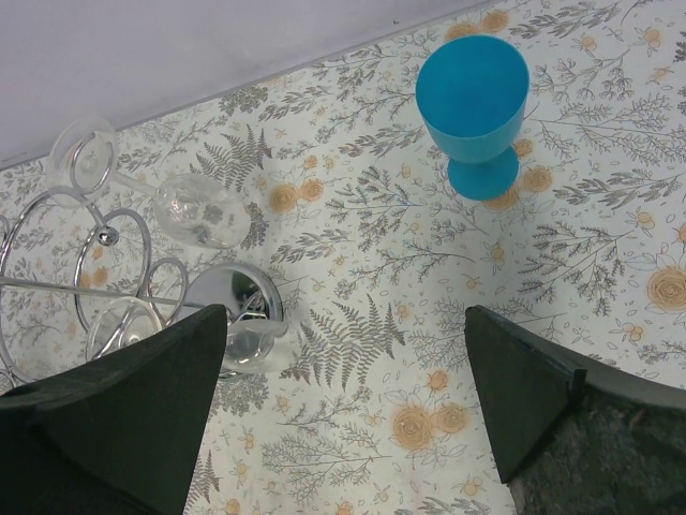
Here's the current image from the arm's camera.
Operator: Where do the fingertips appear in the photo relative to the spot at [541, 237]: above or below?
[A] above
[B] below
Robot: B
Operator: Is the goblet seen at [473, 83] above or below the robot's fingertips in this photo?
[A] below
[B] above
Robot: B
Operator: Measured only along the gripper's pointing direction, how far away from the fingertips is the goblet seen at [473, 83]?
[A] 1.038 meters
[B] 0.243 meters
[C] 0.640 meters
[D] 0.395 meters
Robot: B
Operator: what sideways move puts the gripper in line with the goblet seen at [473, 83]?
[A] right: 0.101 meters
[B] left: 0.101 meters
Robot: A
